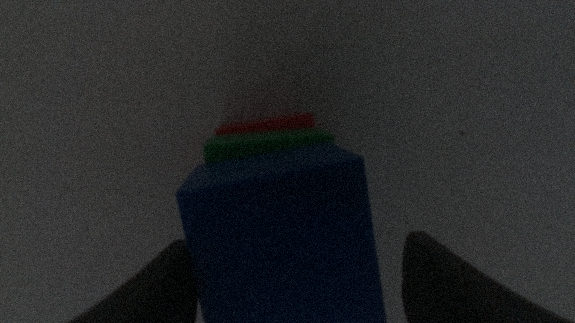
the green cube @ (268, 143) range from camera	18 cm
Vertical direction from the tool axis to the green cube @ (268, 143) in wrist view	up
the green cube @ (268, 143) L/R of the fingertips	left
